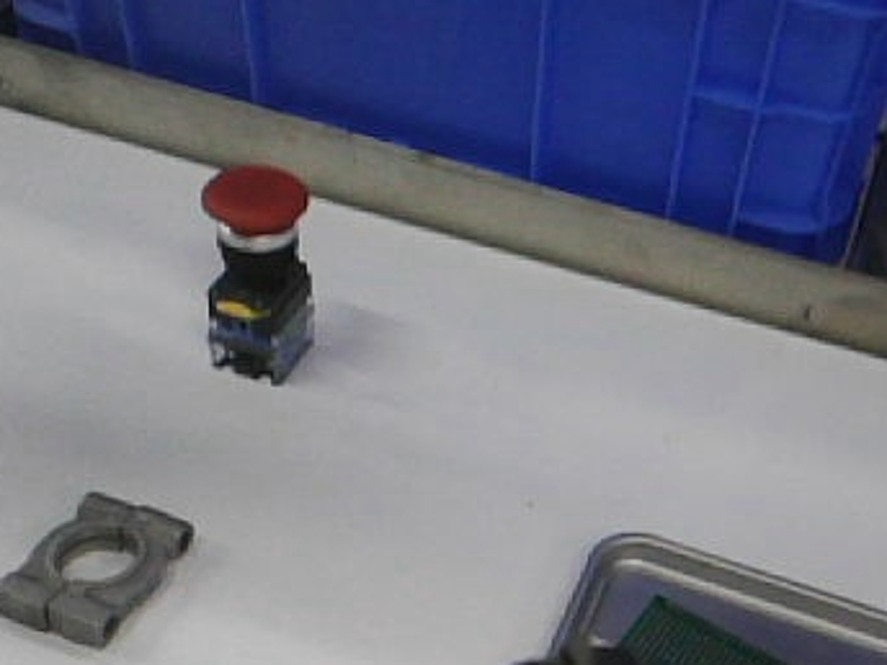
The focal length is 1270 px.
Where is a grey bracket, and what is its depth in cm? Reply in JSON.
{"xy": [86, 612], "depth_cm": 39.3}
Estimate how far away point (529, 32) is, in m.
0.522
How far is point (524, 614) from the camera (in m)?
0.428
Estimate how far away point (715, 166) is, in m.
0.538
